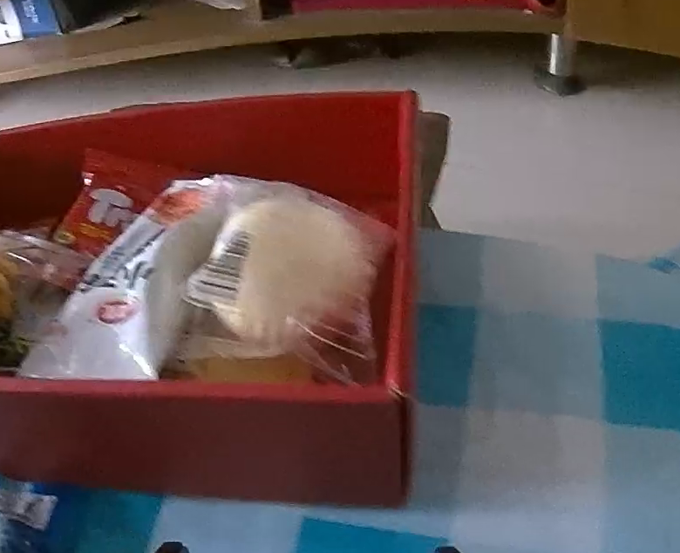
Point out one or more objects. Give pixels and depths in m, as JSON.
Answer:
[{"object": "round bun pack", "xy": [293, 256], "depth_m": 0.221}, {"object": "blue-checked cloth", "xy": [554, 431], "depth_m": 0.239}]

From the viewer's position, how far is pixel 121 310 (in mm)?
236

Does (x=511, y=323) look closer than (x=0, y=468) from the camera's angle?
No

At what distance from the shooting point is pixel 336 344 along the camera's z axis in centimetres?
21.9

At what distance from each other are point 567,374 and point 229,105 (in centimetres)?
20.4

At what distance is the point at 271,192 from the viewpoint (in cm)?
24.4

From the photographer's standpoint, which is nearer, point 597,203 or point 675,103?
point 597,203

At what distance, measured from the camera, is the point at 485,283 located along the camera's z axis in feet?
0.982

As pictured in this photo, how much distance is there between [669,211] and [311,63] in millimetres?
557

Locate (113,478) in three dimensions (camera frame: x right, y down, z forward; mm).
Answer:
(-87, 75, 229)

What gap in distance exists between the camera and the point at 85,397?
0.189m

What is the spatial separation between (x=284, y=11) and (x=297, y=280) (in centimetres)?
73.4

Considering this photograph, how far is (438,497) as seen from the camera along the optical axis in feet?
0.740

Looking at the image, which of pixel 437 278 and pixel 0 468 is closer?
pixel 0 468

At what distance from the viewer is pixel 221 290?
0.699 ft

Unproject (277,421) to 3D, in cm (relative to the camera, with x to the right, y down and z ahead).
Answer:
(-1.8, 4.3, 18.8)

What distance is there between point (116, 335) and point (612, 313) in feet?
0.695

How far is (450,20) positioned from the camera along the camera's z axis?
79.3 centimetres
